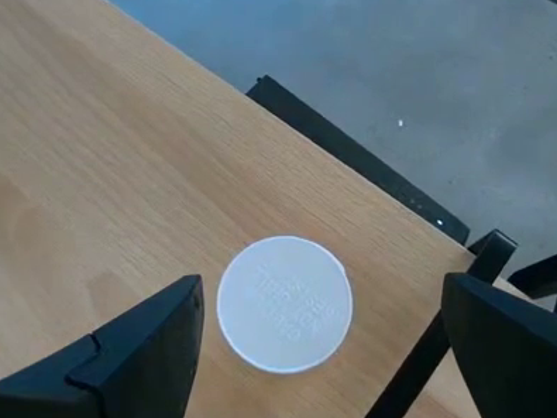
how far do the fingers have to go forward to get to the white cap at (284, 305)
I'd say 0.033 metres.

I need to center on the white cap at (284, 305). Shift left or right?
Left.

